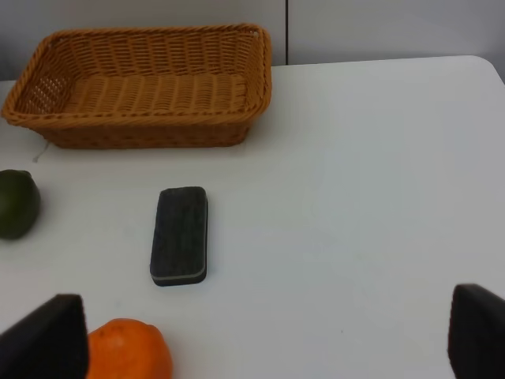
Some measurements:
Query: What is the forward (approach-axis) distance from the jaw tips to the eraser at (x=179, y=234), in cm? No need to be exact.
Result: Approximately 30 centimetres.
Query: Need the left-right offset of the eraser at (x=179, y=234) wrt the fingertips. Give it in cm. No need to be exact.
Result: Left: 6 centimetres.
